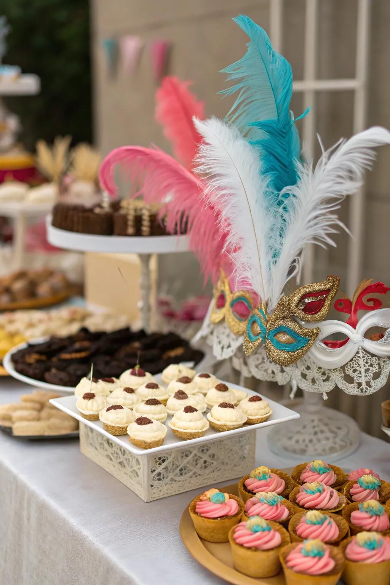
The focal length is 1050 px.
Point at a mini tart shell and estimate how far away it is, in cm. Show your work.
Position in the image: (258, 555)
Edges: (234, 564), (289, 543)
Size in the image = √((289 - 234)² + (564 - 543)²) = 59 px
Physical size ≈ 5.8 cm
Distance from the camera = focal length × physical size / size in the image = 1050 × 5.8 / 59 = 103.2 cm
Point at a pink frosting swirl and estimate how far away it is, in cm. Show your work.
Position in the image: (309, 561)
Edges: (286, 559), (334, 565)
Size in the image = √((334 - 286)² + (565 - 559)²) = 48 px
Physical size ≈ 4.7 cm
Distance from the camera = focal length × physical size / size in the image = 1050 × 4.7 / 48 = 102.8 cm
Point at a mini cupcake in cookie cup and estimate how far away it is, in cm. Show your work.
Position in the image: (258, 546)
Edges: (252, 576), (262, 518)
Size in the image = √((262 - 252)² + (576 - 518)²) = 59 px
Physical size ≈ 5.9 cm
Distance from the camera = focal length × physical size / size in the image = 1050 × 5.9 / 59 = 105.0 cm
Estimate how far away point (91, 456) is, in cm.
134.1
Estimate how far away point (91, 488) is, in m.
1.266
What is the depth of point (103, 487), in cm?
126.8
